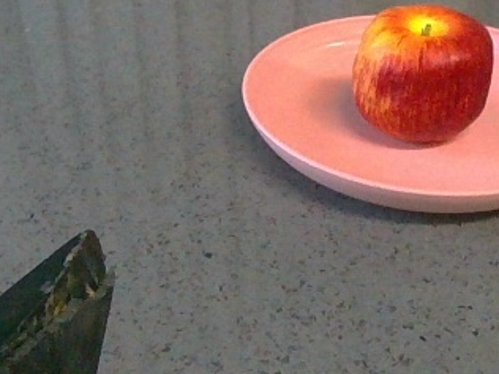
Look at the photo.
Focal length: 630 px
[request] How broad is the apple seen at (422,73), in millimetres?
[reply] 66 millimetres or so.
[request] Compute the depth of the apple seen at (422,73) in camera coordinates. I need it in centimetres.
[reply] The camera is 29.4 centimetres from the apple seen at (422,73).
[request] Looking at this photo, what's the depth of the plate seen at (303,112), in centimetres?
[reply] Estimated at 35.5 centimetres.
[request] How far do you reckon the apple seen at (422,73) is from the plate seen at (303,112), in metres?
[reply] Just about 0.085 metres.
